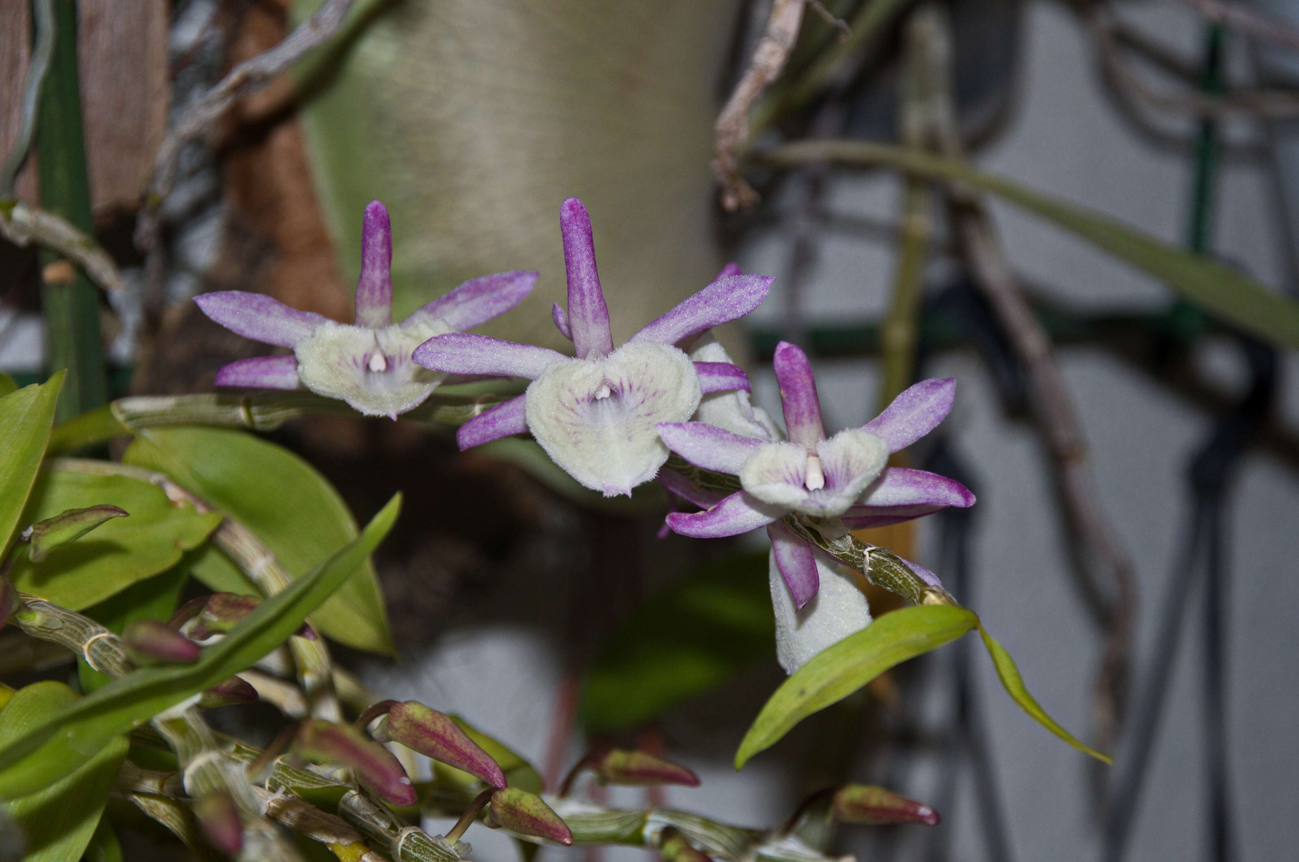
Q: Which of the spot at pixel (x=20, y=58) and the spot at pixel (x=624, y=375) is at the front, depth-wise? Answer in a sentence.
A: The spot at pixel (x=624, y=375) is closer.
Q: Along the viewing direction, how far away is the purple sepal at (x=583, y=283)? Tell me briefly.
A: Approximately 14.8 centimeters.
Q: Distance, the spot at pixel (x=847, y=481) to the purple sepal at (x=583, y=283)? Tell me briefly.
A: About 4.0 centimeters.
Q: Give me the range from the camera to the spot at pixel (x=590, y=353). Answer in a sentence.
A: It's roughly 14.7 centimeters from the lens.
